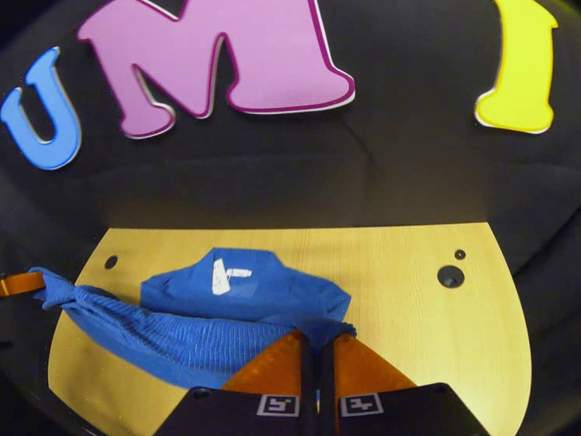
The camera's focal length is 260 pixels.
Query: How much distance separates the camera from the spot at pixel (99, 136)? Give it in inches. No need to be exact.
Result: ~13 inches
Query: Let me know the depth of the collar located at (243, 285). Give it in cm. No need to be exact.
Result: ~47 centimeters
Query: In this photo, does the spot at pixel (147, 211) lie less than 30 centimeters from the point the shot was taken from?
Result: No
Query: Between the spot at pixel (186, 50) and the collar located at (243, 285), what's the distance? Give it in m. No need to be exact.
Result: ~0.46 meters
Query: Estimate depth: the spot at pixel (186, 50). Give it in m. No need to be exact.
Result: ~0.21 meters
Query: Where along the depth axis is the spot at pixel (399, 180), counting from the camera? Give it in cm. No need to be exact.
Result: ~37 centimeters
